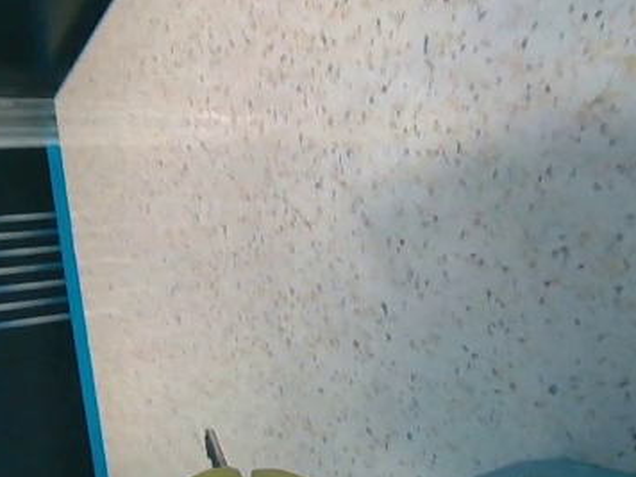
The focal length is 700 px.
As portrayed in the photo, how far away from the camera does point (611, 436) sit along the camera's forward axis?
0.213 m

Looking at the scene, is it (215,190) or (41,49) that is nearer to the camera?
(215,190)

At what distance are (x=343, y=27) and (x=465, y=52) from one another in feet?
0.229

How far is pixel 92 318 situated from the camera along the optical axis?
0.626 meters

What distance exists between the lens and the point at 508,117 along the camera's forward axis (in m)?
0.234

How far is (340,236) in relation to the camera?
0.311 meters

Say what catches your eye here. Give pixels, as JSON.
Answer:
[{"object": "key", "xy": [213, 449]}]

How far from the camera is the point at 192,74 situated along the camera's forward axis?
1.373ft

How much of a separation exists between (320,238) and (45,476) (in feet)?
1.640

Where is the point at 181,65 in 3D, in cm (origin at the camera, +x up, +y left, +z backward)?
(10.8, 8.5, -42.9)

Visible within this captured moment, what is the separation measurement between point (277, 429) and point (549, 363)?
0.178 metres

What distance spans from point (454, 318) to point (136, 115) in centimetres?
31.9

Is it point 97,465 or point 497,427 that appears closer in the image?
point 497,427

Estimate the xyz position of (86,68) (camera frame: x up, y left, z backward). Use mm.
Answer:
(146, 199, -585)

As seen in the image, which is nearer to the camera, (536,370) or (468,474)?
(536,370)

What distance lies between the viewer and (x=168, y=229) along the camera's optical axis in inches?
18.30

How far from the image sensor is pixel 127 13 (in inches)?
19.56

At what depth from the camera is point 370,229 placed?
29.4 centimetres
